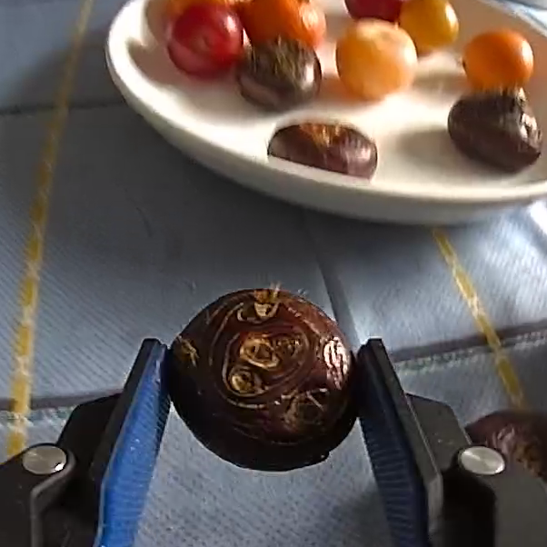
To bring the red fruit at pixel column 205, row 35 to the white plate at pixel column 428, row 191, should the robot move it toward the left or the right side of the image?
Answer:
right
Direction check: does moving the white plate at pixel column 428, row 191 to the dark fruit at pixel column 261, row 363 mean going left or right in the image?
Answer:
left
Looking at the gripper camera image, is the red fruit at pixel column 205, row 35 narrower than 2 cm? Write 1 for yes and 0 for no.
Answer:
0
Which way does the white plate at pixel column 428, row 191 need to move relative to the camera to reach the red fruit at pixel column 205, row 35, farther or closer?
Answer:
farther
In the wrist camera image, which vertical direction is the dark fruit at pixel column 261, row 363 from the red fruit at pixel column 205, row 35? Reply with down or up.
Answer:
down
